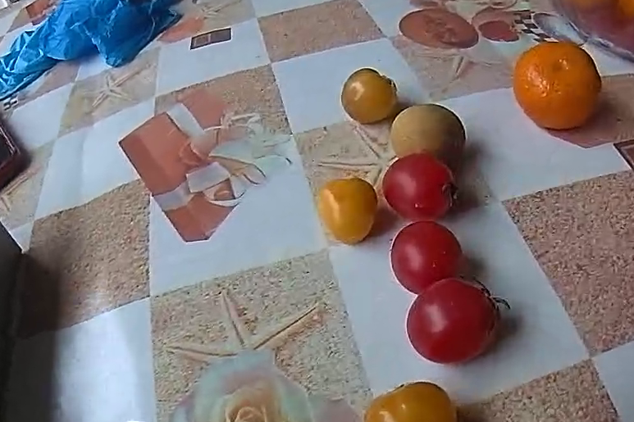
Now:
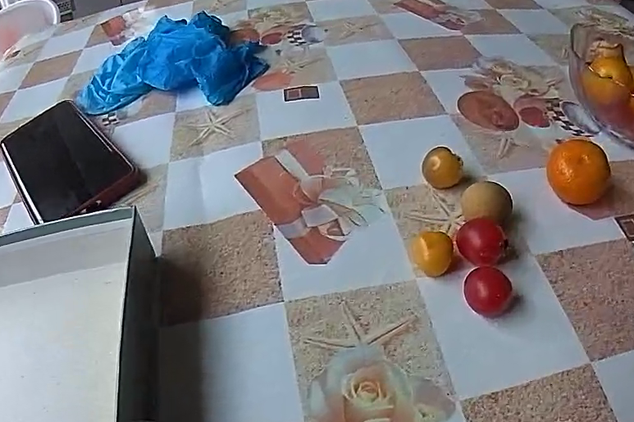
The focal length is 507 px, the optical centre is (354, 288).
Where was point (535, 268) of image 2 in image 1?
[503, 219]
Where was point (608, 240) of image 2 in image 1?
[606, 174]
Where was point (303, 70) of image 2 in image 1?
[219, 14]
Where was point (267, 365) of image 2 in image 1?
[123, 388]
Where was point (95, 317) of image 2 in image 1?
out of view
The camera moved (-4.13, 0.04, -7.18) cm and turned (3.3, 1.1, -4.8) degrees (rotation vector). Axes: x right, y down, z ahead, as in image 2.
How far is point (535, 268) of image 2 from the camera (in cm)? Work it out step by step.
Same point in image 1: (503, 219)
Lens distortion: too large to triangulate
Depth ≈ 24.4 cm
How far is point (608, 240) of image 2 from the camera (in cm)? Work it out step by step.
Same point in image 1: (606, 174)
Lens distortion: too large to triangulate
Depth ≈ 25.4 cm
